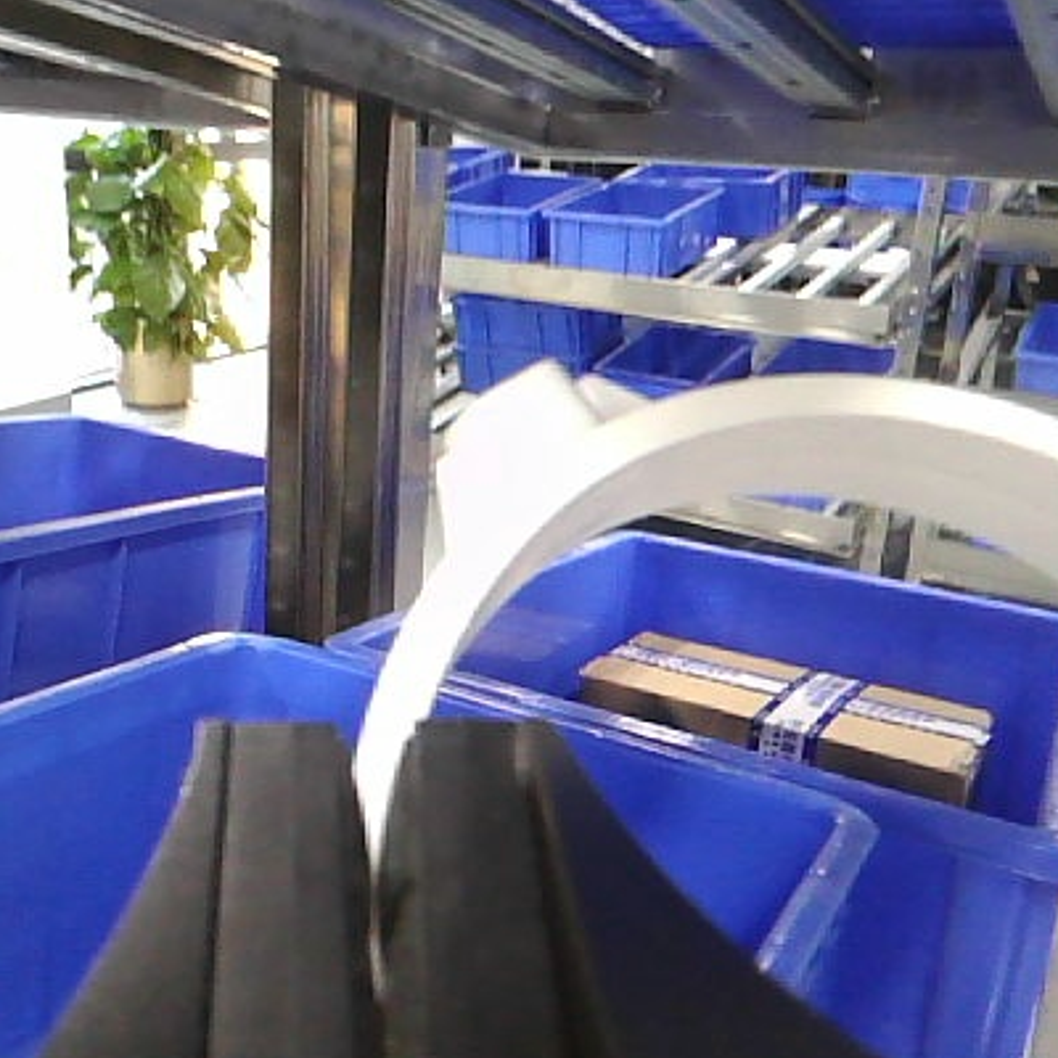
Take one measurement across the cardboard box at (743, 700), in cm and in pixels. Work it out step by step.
Actual span: about 26.7 cm
Endpoints: (590, 662), (983, 760)
Apparent span = sqrt((983 - 590)^2 + (760 - 662)^2) = 405 px
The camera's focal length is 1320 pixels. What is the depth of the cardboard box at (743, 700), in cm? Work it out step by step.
Depth = focal length * actual span / apparent span = 1320 * 26.7 / 405 = 87.0 cm
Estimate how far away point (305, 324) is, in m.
0.997
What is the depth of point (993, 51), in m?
0.809
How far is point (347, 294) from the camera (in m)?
0.955
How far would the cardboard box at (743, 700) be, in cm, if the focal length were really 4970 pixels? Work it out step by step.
Depth = focal length * actual span / apparent span = 4970 * 26.7 / 405 = 327.7 cm
